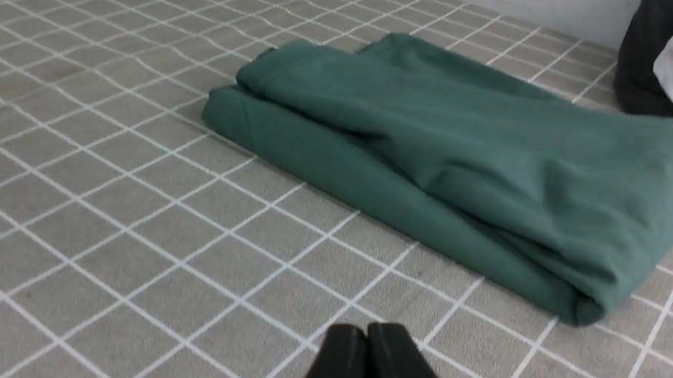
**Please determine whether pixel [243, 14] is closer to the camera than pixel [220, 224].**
no

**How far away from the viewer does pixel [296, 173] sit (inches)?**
19.4 inches

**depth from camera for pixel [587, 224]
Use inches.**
15.8 inches

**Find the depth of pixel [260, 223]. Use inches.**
17.5 inches

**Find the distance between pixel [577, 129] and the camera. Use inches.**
19.1 inches

